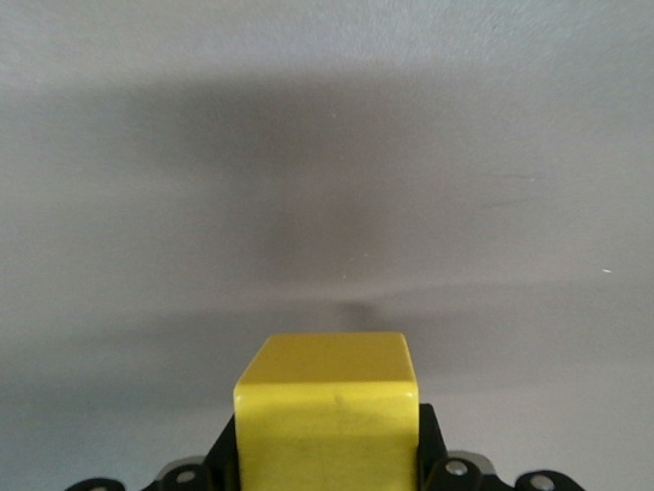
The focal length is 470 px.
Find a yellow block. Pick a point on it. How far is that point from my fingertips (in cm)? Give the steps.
Where the fingertips would meet: at (333, 427), depth ≈ 16.4 cm
Yellow block: at (325, 403), depth ≈ 12.1 cm
Forward = object depth - fingertip depth = 12.1 - 16.4 = -4.3 cm
Right of the fingertips ≈ 0.1 cm
Down from the fingertips ≈ -2.2 cm
Straight-line distance = sqrt(forward^2 + right^2 + down^2) = sqrt((-4.3)^2 + 0.1^2 + (-2.2)^2) = 4.8 cm
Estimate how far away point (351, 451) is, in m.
0.12
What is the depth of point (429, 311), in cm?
19.4
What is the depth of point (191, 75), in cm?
15.9
